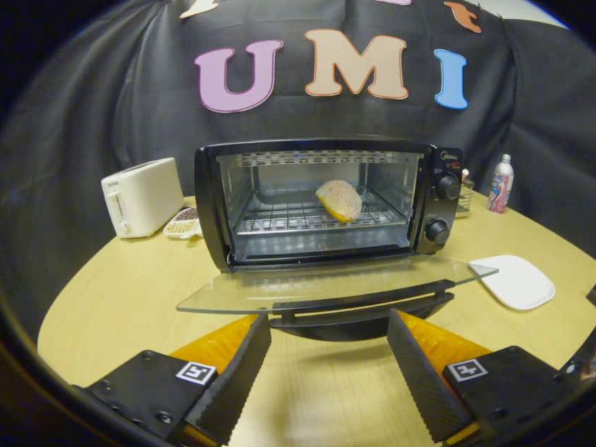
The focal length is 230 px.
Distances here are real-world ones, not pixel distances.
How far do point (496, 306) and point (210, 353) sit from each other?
0.313 meters

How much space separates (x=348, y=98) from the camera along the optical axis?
613 mm

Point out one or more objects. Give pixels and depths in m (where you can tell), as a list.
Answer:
- round wooden table [107,315]
- white toaster [141,196]: 0.420 m
- bottle [500,183]: 0.452 m
- black toaster oven [441,205]: 0.271 m
- white plate [514,281]: 0.218 m

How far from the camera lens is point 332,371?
16.9 centimetres

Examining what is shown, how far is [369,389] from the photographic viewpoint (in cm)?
14.3

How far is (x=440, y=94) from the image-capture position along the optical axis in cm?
58.4

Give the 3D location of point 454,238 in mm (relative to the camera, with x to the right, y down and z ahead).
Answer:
(305, 34, 381)

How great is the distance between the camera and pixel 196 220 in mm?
493

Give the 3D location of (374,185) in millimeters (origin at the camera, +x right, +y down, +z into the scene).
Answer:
(150, -89, 442)

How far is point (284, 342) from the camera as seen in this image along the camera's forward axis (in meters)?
0.210

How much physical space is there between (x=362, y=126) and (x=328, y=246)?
53.9 centimetres

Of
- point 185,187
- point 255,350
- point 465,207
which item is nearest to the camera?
point 255,350

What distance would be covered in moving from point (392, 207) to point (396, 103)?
522 mm

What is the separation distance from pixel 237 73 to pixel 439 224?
0.733 m

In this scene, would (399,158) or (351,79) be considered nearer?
(399,158)

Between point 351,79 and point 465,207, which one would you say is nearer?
point 465,207

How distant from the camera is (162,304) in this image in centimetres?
26.9

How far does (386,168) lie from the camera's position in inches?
14.71
